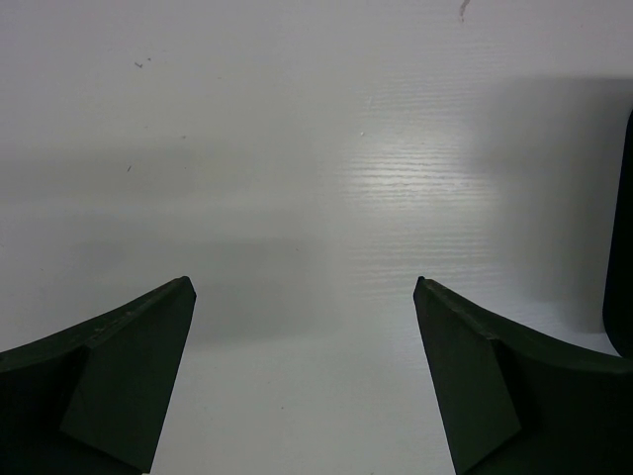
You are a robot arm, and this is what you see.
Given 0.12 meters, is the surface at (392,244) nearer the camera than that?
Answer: no
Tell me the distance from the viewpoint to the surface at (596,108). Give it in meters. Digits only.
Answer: 0.266
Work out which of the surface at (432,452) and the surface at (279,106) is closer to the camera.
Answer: surface at (279,106)
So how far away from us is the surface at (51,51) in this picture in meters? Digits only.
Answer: 0.239
